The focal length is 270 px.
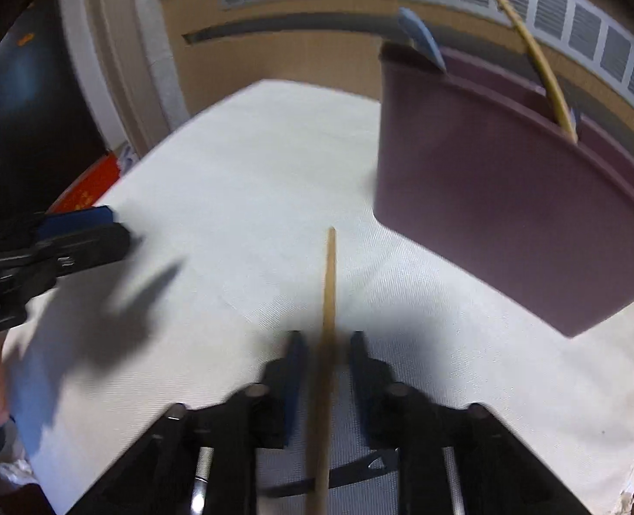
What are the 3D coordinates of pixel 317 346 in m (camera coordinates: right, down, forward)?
(0.000, 0.043, 0.122)

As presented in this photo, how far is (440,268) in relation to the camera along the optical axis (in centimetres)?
14.5

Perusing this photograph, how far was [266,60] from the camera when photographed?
32.1cm

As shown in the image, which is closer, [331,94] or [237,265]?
[237,265]

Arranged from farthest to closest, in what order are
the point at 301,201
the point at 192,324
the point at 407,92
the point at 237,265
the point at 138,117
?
the point at 138,117, the point at 301,201, the point at 237,265, the point at 192,324, the point at 407,92

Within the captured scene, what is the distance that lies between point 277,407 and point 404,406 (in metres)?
0.038

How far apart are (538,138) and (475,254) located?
7.7cm

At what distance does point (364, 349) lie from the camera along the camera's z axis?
0.102 metres

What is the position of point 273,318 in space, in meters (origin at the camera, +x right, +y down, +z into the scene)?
(-0.022, 0.031, 0.132)

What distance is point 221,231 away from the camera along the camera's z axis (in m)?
0.168

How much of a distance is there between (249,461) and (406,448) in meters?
0.038

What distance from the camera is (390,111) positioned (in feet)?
0.345

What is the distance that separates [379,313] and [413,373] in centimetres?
3.5

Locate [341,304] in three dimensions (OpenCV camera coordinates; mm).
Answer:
(12, 24, 135)

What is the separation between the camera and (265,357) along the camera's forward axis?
12.0cm

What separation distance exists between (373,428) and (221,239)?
140mm

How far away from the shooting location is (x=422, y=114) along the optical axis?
95 mm

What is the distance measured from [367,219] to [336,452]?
0.135 meters

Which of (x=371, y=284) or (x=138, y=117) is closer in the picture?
(x=371, y=284)

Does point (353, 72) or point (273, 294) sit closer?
point (273, 294)

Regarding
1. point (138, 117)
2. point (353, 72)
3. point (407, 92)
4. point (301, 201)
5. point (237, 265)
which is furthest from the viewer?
point (138, 117)

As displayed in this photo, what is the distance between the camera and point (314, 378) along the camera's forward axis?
4.48 inches

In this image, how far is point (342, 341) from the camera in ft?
0.405
